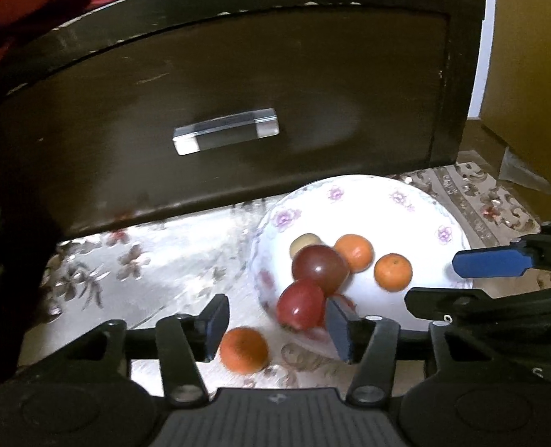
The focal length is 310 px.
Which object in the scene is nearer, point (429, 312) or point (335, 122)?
point (429, 312)

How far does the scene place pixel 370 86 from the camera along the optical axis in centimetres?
25.8

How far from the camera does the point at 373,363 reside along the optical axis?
0.232 feet

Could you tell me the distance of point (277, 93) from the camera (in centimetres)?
25.1

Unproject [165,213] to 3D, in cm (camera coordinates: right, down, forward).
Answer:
(-11.8, -1.1, 31.8)

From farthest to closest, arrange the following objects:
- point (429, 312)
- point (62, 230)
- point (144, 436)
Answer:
point (62, 230) → point (429, 312) → point (144, 436)

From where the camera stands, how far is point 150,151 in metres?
0.27

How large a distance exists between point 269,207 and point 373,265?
0.12 meters

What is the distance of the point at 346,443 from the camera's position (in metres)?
0.04

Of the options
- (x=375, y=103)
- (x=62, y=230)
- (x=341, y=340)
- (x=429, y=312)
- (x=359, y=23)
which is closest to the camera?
(x=341, y=340)

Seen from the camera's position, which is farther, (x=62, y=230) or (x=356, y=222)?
(x=62, y=230)

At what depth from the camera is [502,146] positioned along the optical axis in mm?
681

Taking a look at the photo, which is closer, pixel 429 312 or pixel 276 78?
pixel 429 312

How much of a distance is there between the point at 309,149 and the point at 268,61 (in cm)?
9.9

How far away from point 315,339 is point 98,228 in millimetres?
269

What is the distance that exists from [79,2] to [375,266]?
1.133ft

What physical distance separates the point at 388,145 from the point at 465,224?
11.7cm

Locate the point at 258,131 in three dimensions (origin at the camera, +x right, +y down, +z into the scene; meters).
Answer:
(-0.015, -0.079, 0.255)

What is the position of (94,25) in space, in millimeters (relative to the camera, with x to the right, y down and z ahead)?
(-139, -154, 171)

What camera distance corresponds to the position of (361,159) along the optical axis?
31.6 cm

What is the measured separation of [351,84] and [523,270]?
0.683 feet

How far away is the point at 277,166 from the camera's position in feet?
1.00

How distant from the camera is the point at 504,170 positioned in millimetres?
686
